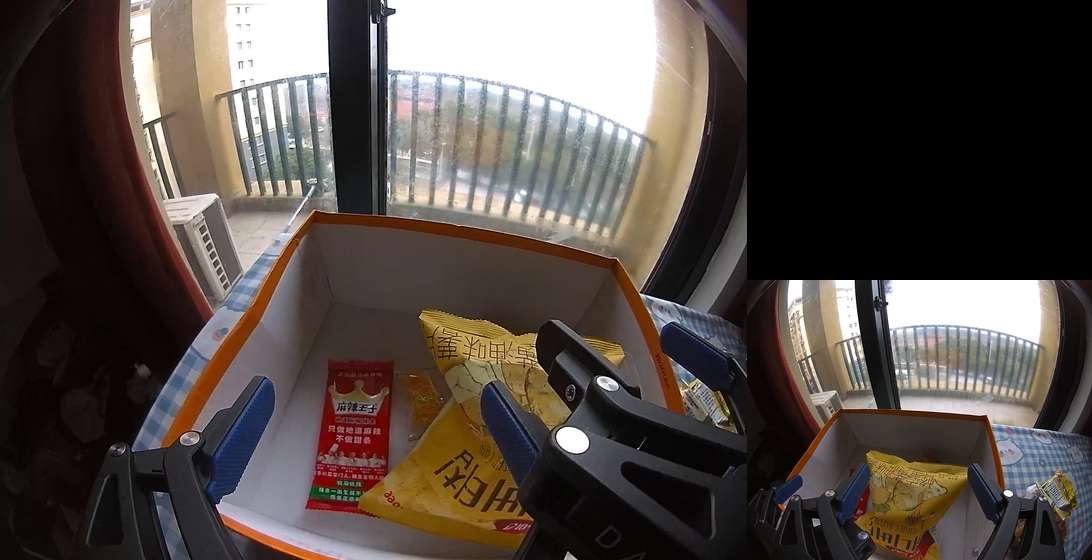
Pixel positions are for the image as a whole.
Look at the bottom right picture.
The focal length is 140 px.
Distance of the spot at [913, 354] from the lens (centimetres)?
around 48.4 cm
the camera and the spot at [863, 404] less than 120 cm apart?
no
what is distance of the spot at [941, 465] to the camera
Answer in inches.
around 6.5 in
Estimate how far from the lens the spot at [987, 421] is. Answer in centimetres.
around 19.8 cm
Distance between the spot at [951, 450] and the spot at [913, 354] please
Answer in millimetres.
around 392 mm
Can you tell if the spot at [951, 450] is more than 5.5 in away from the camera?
yes
